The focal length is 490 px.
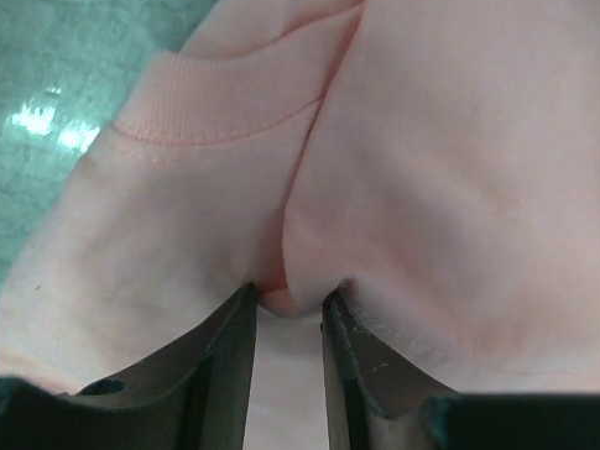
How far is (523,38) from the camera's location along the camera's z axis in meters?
0.12

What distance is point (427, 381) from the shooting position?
0.08 m

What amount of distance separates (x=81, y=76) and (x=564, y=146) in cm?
13.2

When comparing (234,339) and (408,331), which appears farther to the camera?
(408,331)

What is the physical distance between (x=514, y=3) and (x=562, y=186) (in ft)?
0.18

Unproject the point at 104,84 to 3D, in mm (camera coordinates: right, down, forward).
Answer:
(-48, -34, 120)

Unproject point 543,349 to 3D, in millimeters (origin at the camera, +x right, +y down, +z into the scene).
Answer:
(86, 44, 167)

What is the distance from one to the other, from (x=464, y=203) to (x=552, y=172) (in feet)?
0.09

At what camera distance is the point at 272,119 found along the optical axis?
127 millimetres

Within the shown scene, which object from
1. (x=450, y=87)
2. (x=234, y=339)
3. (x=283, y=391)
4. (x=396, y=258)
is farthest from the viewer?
(x=283, y=391)

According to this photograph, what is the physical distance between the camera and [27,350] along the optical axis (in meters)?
0.15

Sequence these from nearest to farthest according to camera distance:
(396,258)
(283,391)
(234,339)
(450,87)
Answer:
1. (234,339)
2. (450,87)
3. (396,258)
4. (283,391)

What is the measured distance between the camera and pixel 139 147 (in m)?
0.12

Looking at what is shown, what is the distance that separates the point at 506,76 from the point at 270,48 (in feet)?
0.21

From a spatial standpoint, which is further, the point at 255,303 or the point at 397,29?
the point at 255,303

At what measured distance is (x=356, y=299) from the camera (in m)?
0.15

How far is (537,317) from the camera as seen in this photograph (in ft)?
0.53

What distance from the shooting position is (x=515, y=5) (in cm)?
12.1

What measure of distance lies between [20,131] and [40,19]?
0.091 ft

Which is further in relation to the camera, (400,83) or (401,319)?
(401,319)

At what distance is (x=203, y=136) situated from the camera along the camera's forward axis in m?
0.13

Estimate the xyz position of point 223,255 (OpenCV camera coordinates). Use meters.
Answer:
(-0.023, 0.009, 0.145)

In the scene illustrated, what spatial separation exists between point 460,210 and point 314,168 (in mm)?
45
